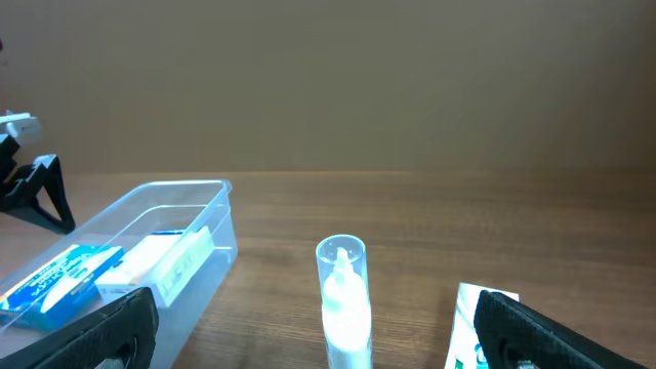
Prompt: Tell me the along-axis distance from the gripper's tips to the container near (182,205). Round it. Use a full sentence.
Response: Projected onto the approach axis, the distance from the fingertips to the container near (182,205) comes to 12 in.

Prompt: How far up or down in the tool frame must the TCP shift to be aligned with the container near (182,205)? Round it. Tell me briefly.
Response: Go 5 in down.

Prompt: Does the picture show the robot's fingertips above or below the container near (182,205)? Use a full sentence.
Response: In the picture, the robot's fingertips are below the container near (182,205).

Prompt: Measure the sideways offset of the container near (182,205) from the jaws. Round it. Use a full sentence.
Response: Centering the tool tip on the container near (182,205) calls for a sideways translation of 7 in to the left.

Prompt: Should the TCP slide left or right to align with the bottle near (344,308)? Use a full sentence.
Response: To reach the bottle near (344,308), the hand has to go right.

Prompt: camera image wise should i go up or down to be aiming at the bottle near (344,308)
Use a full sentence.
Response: In the wrist camera image, pointing straight at the bottle near (344,308) requires the gripper to move down.

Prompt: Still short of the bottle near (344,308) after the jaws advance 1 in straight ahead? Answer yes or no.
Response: yes

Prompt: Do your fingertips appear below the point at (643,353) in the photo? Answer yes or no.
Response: No.

